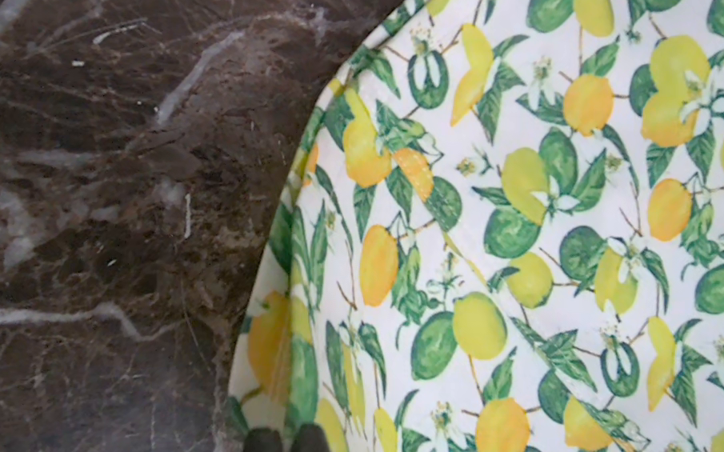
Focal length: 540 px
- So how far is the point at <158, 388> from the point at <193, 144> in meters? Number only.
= 0.068
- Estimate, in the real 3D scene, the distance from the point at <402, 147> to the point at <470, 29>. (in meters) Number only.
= 0.052
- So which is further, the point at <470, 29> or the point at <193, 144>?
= point at <470, 29>
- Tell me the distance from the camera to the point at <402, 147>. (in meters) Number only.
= 0.186
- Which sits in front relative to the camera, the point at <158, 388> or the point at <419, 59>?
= point at <158, 388>
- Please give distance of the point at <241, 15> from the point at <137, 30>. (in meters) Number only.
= 0.035
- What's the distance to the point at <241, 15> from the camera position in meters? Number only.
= 0.169
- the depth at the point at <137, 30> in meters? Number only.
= 0.153
